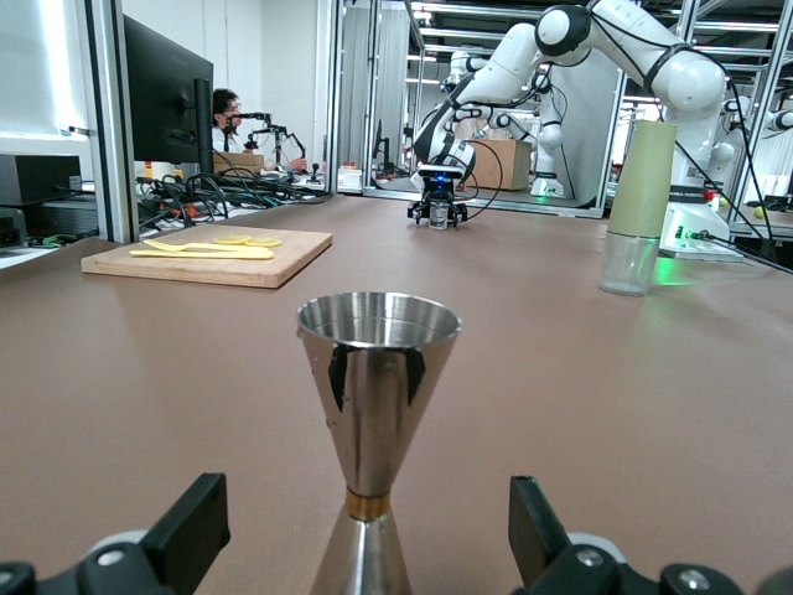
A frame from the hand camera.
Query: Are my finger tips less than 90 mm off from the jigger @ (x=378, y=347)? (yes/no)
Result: Yes.
